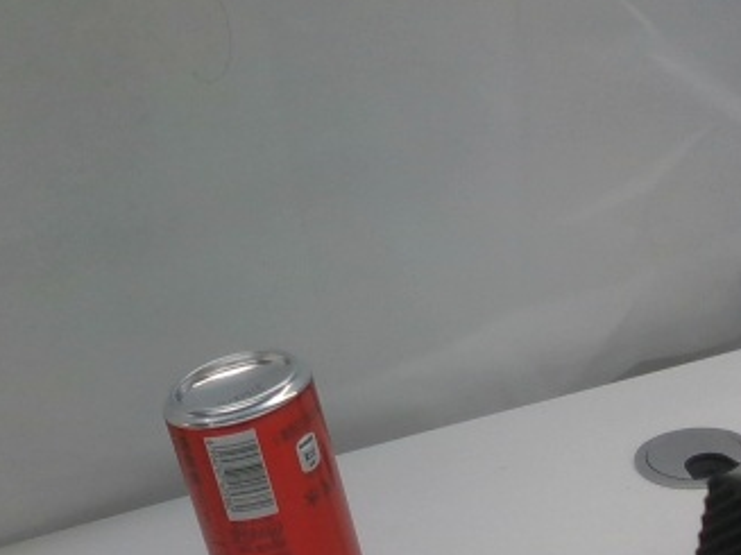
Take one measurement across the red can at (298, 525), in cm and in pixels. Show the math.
Actual span ≈ 5.1 cm
Opposite edges: (209, 551), (348, 511)
Apparent span = √((348 - 209)² + (551 - 511)²) = 145 px
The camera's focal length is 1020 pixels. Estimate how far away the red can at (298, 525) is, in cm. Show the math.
Distance = focal length × actual span / apparent span = 1020 × 5.1 / 145 = 35.9 cm
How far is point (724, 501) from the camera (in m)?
0.112
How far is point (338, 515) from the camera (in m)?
0.360
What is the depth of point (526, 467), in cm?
53.2
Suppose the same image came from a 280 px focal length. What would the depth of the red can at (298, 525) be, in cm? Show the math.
Distance = focal length × actual span / apparent span = 280 × 5.1 / 145 = 9.8 cm
